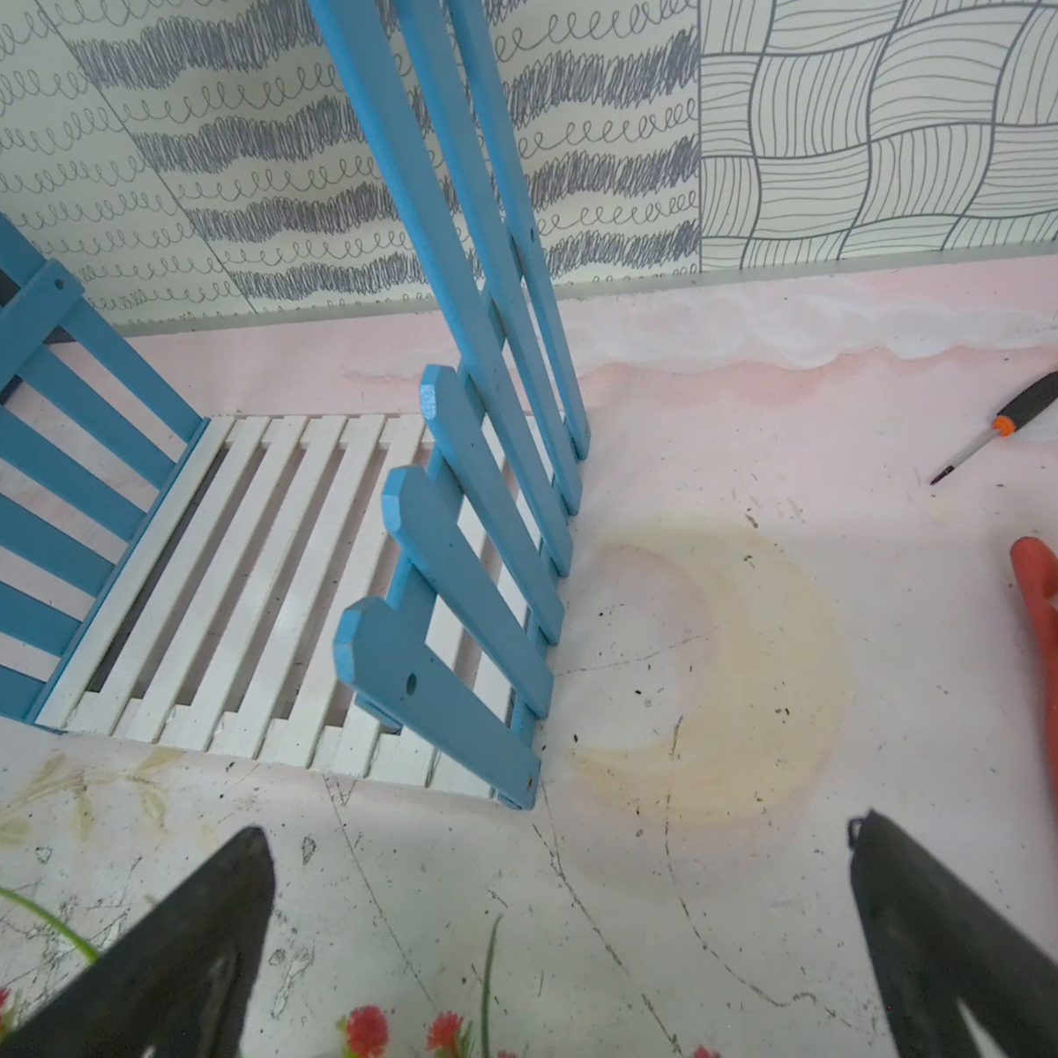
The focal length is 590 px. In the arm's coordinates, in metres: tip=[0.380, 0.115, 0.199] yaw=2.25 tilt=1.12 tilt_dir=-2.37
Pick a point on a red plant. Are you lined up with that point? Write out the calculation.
Red plant: pixel (365, 1023)
Where the gripper would land, going straight down: (643, 945)
Offset right in the image ≈ -0.114 m
Offset up in the image ≈ -0.024 m
Image right, in the arm's axes = (cos(yaw), sin(yaw)) = (cos(2.25), sin(2.25)) = (-0.628, 0.778)
Image up, in the arm's axes = (-sin(yaw), cos(yaw)) = (-0.778, -0.628)
Move = offset right × image right + offset up × image up = -0.114 × (-0.628, 0.778) + (-0.024) × (-0.778, -0.628) = (0.090, -0.074) m
Target = tip + move = (0.380, 0.115) + (0.090, -0.074) = (0.470, 0.041) m
Length of the move = √(0.090² + (-0.074)²) = 0.117 m
Lined up (within 0.02 m)? 0.117 ≥ 0.02, so no
